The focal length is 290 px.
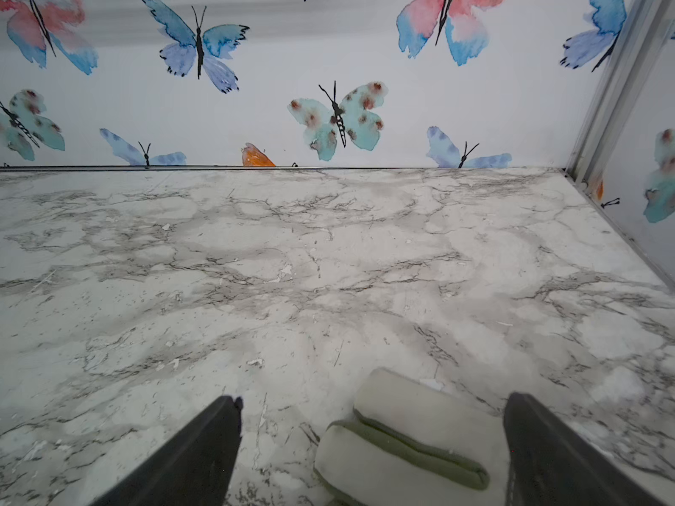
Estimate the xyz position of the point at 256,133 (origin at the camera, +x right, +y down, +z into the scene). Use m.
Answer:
(-0.127, -0.179, 0.472)

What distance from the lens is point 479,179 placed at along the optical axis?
1.253ft

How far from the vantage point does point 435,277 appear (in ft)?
0.835

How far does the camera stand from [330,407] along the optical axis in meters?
0.184

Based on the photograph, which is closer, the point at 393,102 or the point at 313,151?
the point at 393,102

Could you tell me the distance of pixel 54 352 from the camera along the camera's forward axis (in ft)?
0.793

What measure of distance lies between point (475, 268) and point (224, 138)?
431 mm

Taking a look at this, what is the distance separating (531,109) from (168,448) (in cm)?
49.8

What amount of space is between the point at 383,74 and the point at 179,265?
1.114 ft

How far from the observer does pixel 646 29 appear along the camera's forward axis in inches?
11.41

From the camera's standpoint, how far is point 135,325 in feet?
0.829

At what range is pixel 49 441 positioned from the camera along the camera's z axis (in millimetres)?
192

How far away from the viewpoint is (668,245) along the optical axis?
280mm

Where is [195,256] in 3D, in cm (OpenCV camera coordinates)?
(-14.5, 0.3, 31.2)

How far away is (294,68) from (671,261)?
511mm

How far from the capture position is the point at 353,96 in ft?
1.354

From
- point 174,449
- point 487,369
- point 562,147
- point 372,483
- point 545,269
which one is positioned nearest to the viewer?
point 174,449

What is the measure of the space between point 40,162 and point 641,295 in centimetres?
88.1

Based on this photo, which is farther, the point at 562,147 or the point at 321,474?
the point at 562,147

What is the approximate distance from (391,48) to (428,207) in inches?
8.18

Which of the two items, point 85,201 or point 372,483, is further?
point 85,201

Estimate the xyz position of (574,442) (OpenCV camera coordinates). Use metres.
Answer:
(0.056, 0.042, 0.062)

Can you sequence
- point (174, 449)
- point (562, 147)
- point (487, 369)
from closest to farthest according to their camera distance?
1. point (174, 449)
2. point (487, 369)
3. point (562, 147)
